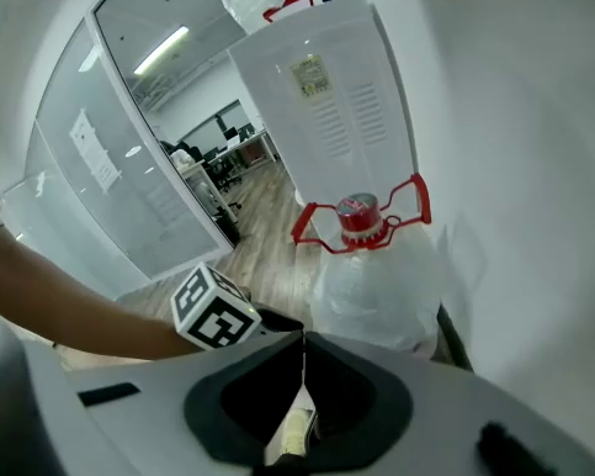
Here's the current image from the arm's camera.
**Question:** Guess how far the jug seen at [375, 271] is from the lens. Report lengths in meters. Round it.
**Answer:** About 0.25 m

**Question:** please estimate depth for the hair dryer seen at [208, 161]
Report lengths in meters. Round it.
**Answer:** Not in the image

**Question:** I want to know how far point [173, 115] is from the camera. Report lengths in meters. Round it.
**Answer:** About 3.16 m

